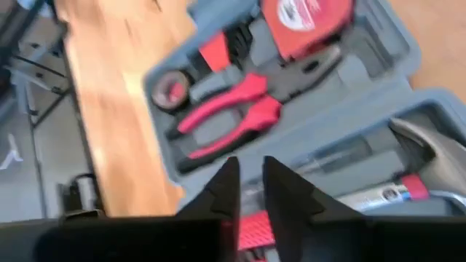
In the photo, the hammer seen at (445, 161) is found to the right of the gripper.
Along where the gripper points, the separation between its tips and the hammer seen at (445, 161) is 0.6 inches.
